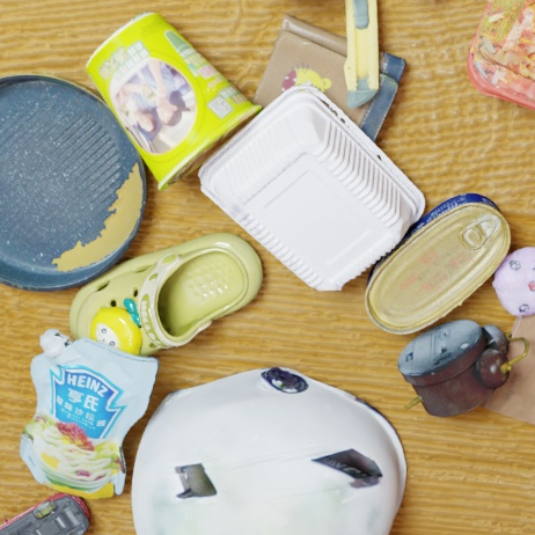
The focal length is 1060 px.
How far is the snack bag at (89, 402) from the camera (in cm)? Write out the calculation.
Edge pixels: (99, 342), (56, 490)
Physical size parallel to the image plane: about 14.1 cm
Size in the image = sqrt((99 - 56)^2 + (490 - 342)^2) = 154 px
Distance from the camera = focal length * physical size / size in the image = 1060 * 14.1 / 154 = 97.1 cm
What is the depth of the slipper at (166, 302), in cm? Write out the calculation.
Edge pixels: (69, 330), (262, 269)
Physical size parallel to the image plane: about 18.2 cm
Size in the image = sqrt((262 - 69)^2 + (330 - 269)^2) = 202 px
Distance from the camera = focal length * physical size / size in the image = 1060 * 18.2 / 202 = 95.5 cm
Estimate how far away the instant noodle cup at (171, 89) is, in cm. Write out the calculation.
Edge pixels: (111, 34), (210, 150)
Physical size parallel to the image plane: about 12.9 cm
Size in the image = sqrt((210 - 111)^2 + (150 - 34)^2) = 153 px
Distance from the camera = focal length * physical size / size in the image = 1060 * 12.9 / 153 = 89.4 cm
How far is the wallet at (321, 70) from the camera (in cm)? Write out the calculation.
Edge pixels: (269, 58), (392, 104)
Physical size parallel to the image plane: about 11.5 cm
Size in the image = sqrt((392 - 269)^2 + (104 - 58)^2) = 131 px
Distance from the camera = focal length * physical size / size in the image = 1060 * 11.5 / 131 = 93.1 cm
